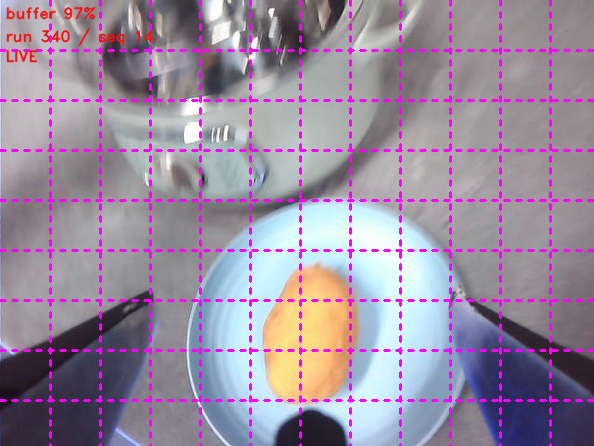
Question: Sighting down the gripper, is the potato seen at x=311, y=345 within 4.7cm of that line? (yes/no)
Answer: No.

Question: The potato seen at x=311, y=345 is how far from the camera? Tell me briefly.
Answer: Maybe 26.6cm.

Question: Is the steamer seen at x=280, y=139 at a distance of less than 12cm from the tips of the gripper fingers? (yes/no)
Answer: No.

